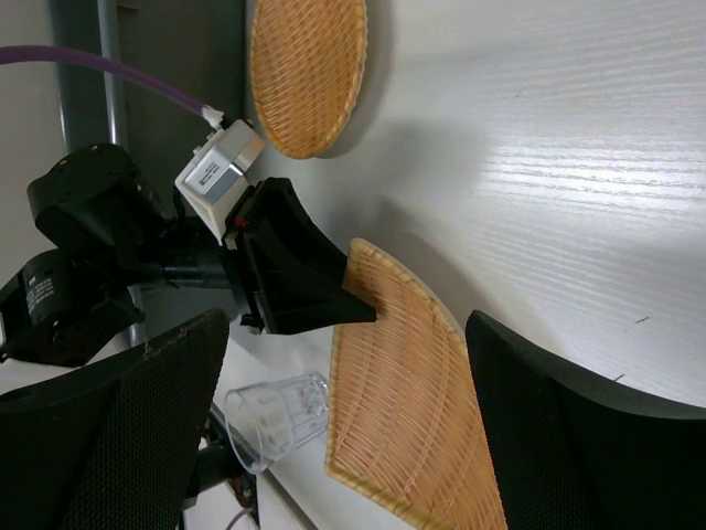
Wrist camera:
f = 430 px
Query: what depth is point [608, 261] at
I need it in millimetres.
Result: approx. 222mm
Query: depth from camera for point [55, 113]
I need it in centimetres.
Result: approx. 68.8cm
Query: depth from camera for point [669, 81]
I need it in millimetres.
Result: approx. 192mm
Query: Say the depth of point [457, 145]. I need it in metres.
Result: approx. 0.284m
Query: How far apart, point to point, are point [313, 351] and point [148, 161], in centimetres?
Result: approx. 25.7cm
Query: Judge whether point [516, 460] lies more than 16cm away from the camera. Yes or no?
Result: no
